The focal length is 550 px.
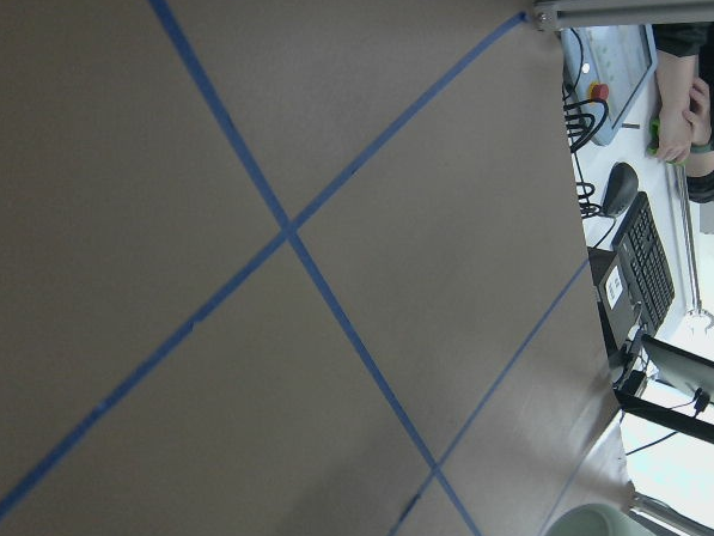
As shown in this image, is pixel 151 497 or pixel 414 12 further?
pixel 414 12

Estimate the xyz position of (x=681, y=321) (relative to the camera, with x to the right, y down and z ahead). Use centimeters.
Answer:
(92.9, 15.3, 158.2)

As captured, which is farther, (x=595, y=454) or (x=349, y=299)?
(x=595, y=454)

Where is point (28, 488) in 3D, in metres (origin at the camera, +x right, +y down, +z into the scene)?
(-0.213, 0.143, 0.357)

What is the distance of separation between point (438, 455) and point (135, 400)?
410 mm

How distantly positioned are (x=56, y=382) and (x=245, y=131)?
0.21m

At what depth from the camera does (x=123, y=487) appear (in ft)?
1.32

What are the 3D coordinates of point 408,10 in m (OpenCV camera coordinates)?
(0.044, -0.220, 0.477)

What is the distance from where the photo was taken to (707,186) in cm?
129.2

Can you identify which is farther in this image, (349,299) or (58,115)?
(349,299)

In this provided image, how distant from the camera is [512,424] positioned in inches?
31.31

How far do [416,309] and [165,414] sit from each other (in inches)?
10.85

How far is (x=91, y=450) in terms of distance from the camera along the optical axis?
0.38 metres

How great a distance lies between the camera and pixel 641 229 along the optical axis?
1173 millimetres

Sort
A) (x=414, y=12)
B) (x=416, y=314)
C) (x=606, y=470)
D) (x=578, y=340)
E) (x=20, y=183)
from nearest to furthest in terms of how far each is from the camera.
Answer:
(x=20, y=183), (x=414, y=12), (x=416, y=314), (x=578, y=340), (x=606, y=470)

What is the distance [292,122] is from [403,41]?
0.443ft

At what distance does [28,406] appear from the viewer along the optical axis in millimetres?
347

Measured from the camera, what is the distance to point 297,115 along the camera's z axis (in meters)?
0.43

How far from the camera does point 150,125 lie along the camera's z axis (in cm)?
35.6

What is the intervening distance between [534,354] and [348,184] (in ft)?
1.47

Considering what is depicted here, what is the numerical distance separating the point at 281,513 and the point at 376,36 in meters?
0.43

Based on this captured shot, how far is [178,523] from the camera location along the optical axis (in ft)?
1.46

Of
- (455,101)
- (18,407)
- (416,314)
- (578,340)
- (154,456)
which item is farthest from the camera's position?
(578,340)
